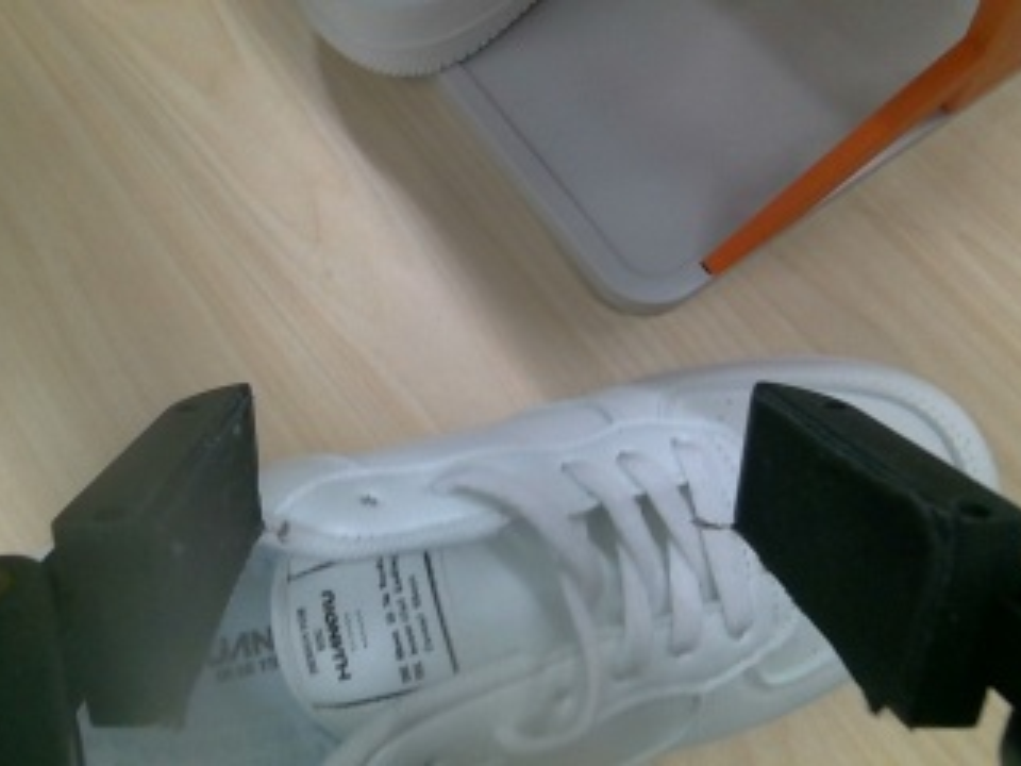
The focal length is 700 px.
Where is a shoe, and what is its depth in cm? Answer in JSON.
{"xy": [633, 655], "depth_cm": 15.0}
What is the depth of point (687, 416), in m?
0.176
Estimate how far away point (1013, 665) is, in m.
0.065
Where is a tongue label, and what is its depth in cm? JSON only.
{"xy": [374, 649], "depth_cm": 16.8}
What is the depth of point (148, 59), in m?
0.286
